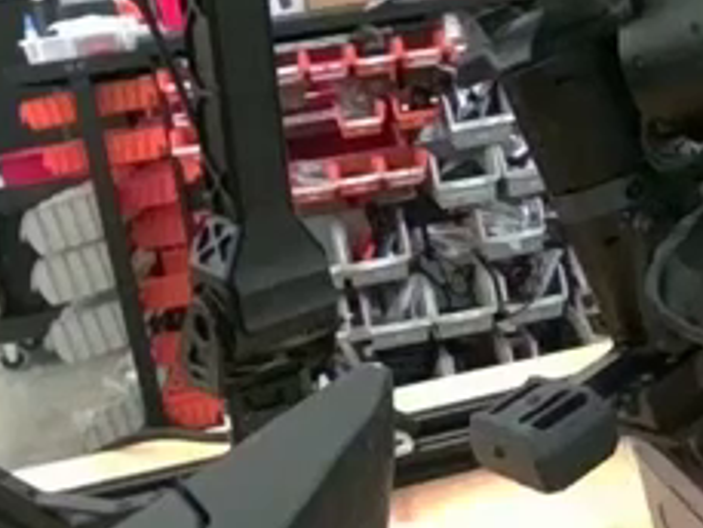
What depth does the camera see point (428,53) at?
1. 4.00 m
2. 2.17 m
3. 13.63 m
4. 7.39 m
2
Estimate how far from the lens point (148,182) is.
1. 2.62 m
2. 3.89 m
1
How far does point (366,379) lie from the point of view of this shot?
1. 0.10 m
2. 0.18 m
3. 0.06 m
1
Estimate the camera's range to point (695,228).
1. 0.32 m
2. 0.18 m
1
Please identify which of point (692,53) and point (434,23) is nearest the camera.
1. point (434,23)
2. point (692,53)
2
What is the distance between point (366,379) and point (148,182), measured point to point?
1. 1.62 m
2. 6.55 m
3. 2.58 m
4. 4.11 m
3
